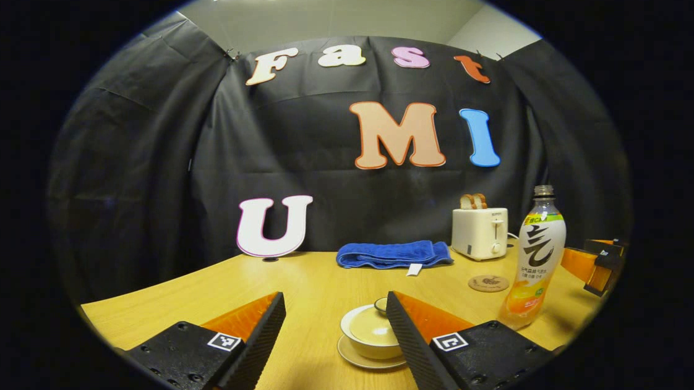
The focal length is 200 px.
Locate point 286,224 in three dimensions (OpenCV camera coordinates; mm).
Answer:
(-237, 129, 746)

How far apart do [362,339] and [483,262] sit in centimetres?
48.0

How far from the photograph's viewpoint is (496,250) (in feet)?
1.345

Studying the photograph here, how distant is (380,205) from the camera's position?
2.345 ft

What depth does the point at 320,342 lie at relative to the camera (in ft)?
0.558

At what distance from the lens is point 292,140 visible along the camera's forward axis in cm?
76.6

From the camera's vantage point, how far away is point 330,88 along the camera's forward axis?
2.484ft

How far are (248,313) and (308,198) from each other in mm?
668

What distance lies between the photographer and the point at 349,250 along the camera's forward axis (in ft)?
1.854

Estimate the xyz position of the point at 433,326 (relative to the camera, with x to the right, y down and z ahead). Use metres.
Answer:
(0.050, 0.081, 0.078)

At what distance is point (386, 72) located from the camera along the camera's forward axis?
2.412ft

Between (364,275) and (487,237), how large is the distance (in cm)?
35.5

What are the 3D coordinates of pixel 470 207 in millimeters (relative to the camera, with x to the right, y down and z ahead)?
(383, 36, 527)

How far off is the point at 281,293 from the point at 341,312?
0.180 metres

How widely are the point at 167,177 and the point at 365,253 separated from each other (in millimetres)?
789

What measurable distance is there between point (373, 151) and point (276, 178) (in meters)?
0.401

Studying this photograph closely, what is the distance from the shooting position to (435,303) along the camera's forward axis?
0.254 meters

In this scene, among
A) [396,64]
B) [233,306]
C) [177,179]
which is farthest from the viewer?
[396,64]

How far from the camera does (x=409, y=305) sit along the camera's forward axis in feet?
0.365

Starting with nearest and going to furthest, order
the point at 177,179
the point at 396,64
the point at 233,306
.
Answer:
the point at 233,306 → the point at 177,179 → the point at 396,64

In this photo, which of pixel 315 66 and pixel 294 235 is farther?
pixel 315 66

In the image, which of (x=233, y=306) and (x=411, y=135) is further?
(x=411, y=135)
